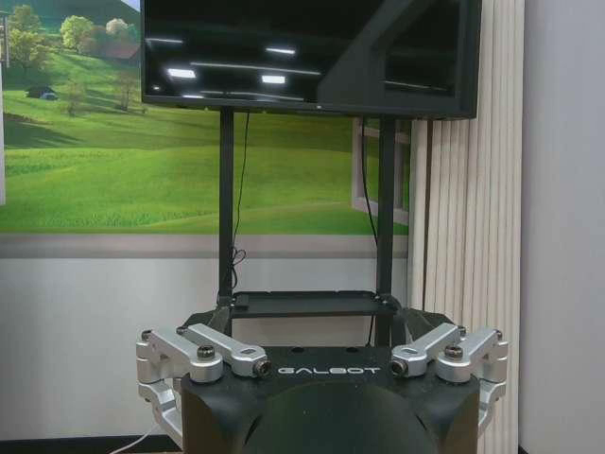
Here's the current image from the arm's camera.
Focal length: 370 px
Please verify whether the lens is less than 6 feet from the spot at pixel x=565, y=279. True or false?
true
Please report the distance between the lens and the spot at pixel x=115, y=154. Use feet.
4.1 feet
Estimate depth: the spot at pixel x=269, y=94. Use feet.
3.4 feet
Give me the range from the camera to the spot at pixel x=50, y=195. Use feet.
4.1 feet
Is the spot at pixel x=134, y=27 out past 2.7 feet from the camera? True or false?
true
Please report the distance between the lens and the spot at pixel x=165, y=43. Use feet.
3.2 feet
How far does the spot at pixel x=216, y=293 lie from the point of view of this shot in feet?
4.3 feet
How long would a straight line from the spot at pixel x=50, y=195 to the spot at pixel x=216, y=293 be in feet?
2.1 feet
